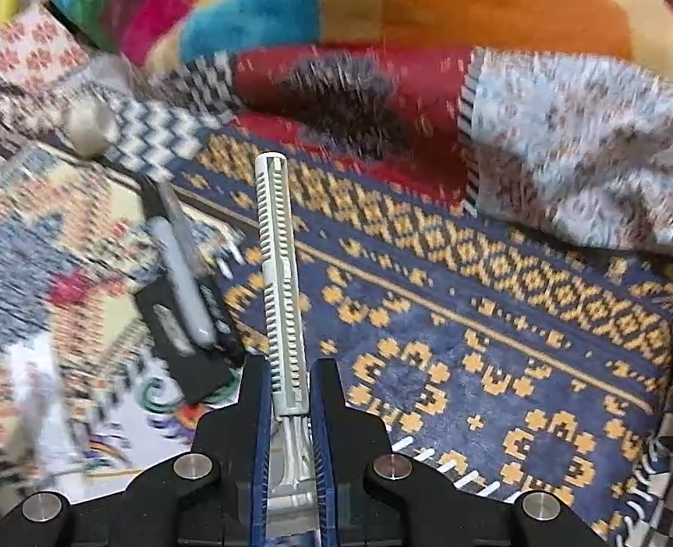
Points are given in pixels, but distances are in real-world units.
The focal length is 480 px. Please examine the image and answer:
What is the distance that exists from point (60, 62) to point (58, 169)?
0.386 metres

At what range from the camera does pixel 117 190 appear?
0.927 feet

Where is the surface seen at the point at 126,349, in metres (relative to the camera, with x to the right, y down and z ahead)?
(-0.101, 0.038, 0.216)

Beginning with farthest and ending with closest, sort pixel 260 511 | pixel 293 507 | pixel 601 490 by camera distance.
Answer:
pixel 601 490 > pixel 293 507 > pixel 260 511

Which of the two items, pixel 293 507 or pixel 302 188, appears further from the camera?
pixel 302 188

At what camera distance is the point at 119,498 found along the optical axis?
0.068 meters

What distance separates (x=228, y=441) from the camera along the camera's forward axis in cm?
8.7

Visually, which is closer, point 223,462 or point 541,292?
point 223,462

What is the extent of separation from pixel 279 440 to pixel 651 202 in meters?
0.254

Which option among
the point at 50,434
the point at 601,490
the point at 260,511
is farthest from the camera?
the point at 50,434

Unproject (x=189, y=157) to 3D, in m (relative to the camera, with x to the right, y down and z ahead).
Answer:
(-0.093, -0.074, 0.291)

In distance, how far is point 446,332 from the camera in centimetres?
21.0

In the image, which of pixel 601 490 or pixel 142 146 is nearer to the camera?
pixel 601 490

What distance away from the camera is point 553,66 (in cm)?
25.8

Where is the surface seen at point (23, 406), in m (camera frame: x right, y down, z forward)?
(-0.156, 0.070, 0.200)

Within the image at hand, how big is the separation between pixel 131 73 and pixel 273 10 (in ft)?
0.778

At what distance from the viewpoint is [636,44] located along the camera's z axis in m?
0.241

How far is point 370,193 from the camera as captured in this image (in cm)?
25.9

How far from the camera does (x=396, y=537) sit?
70mm

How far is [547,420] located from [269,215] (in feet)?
0.461

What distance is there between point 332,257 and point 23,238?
205mm

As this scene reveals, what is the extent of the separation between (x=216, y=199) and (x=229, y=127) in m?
0.063

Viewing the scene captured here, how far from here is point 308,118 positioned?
0.360 meters
